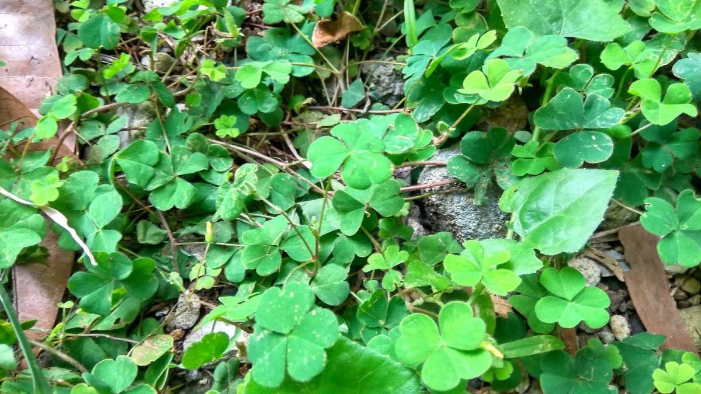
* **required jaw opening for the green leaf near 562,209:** 1.9 cm
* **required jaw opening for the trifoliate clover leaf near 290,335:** 2.1 cm
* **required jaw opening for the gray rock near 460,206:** 2.1 cm
